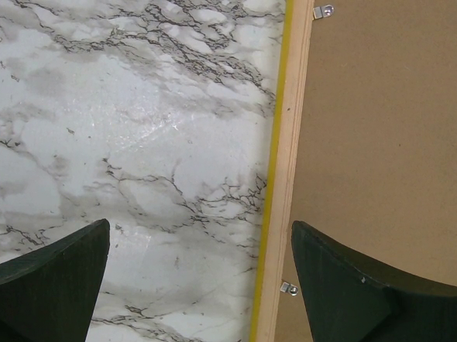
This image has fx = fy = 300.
How much reach is still needed along the approach axis to get level with the small metal clip seen at (321, 11)? Approximately 6.2 inches
Distance from the jaw tips to the yellow strip seen at (263, 230) along the approach axis? Approximately 1.9 inches
Before grasping the small metal clip seen at (321, 11), should you move the gripper right? Yep
You're trying to reach the yellow strip seen at (263, 230). Move left or right? Right
